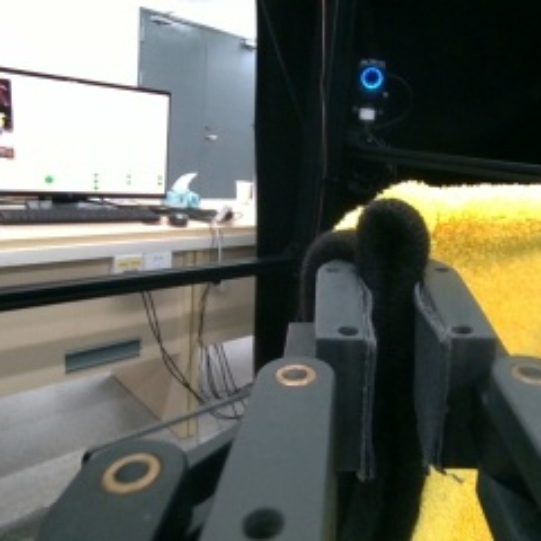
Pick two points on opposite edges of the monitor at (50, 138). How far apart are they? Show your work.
Real span ≈ 36.4 cm
Edge pixels: (45, 198), (56, 74)
Span in pixels = √((56 − 45)² + (198 − 74)²) = 124 px
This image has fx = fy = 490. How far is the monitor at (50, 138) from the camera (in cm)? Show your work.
Depth = focal length × real span ÷ span in pixels = 490 × 36.4 ÷ 124 = 143.8 cm
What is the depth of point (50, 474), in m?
1.44
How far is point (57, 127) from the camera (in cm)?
145.0
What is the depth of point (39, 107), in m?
1.41
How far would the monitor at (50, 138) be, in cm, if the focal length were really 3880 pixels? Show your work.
Depth = focal length × real span ÷ span in pixels = 3880 × 36.4 ÷ 124 = 1139.0 cm
